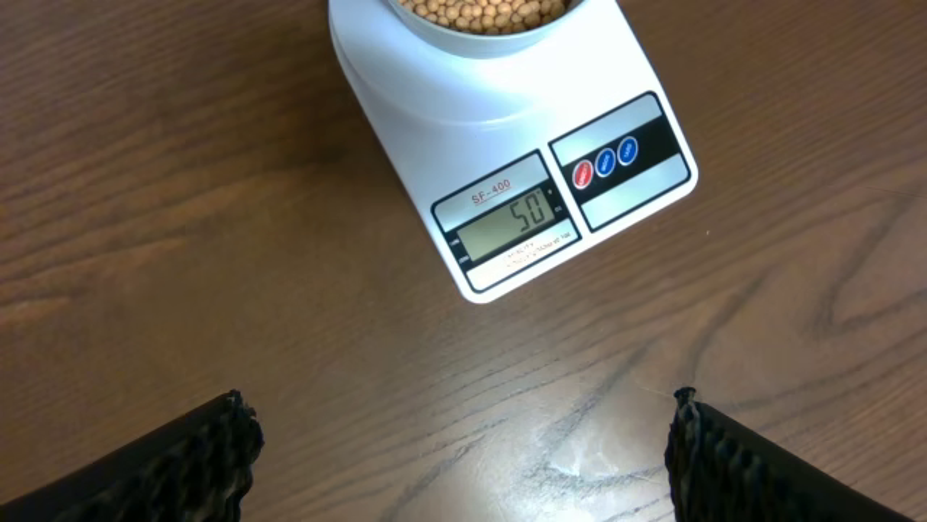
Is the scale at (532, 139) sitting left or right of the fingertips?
Right.
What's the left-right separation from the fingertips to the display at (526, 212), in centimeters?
Right: 3.3 centimeters.
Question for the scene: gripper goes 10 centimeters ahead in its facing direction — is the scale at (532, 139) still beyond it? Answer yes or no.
Yes.
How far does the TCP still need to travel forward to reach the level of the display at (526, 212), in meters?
0.172 meters.
